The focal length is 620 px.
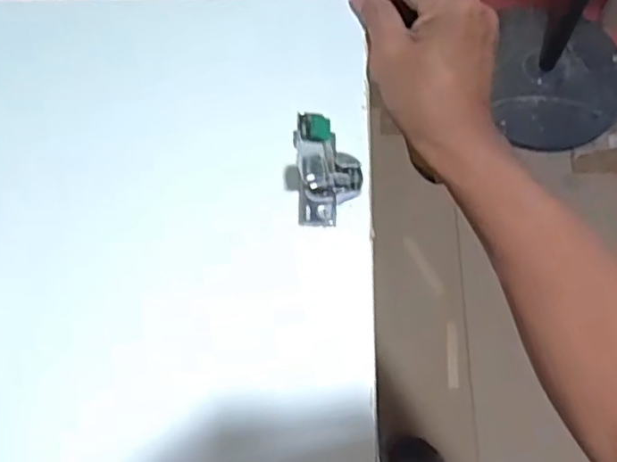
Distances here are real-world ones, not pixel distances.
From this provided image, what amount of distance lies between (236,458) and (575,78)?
1290 mm

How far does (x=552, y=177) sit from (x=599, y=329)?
43.84 inches

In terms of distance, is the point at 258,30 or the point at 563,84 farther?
the point at 563,84

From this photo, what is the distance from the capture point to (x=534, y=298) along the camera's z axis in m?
0.319

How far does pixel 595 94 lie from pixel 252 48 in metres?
1.095

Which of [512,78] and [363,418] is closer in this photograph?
[363,418]

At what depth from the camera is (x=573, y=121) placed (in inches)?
52.19

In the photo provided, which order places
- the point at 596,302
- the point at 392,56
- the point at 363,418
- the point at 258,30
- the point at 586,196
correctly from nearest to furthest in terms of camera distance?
the point at 596,302 < the point at 363,418 < the point at 392,56 < the point at 258,30 < the point at 586,196

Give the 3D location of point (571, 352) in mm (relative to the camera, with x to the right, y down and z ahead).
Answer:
(130, 61, 302)

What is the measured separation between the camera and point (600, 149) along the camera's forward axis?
4.322 feet

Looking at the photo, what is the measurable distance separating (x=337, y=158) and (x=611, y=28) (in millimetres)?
1292

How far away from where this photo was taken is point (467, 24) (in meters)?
0.349

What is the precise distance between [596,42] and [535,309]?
1.269 meters

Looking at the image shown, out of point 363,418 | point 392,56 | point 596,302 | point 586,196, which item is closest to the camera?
point 596,302

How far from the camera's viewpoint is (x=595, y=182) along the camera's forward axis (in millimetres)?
1309

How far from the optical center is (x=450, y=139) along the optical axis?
1.176 feet

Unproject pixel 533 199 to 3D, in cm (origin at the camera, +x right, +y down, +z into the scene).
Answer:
(12.1, -1.7, 32.8)

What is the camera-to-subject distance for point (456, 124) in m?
0.358

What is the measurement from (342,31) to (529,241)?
0.801ft

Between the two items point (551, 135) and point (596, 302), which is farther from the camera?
point (551, 135)

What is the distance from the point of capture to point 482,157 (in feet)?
1.142

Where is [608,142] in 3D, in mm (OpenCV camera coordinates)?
(651, -193, 1318)

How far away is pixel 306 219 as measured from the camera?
14.49 inches
